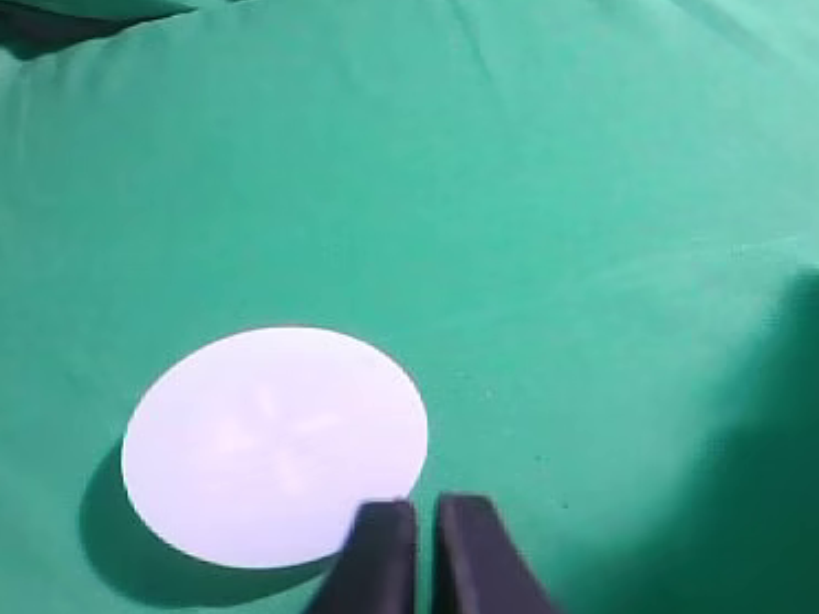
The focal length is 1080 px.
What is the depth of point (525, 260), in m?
0.49
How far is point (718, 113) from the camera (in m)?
0.55
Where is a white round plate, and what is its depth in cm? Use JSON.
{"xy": [256, 452], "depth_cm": 42.3}
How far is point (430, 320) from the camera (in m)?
0.47
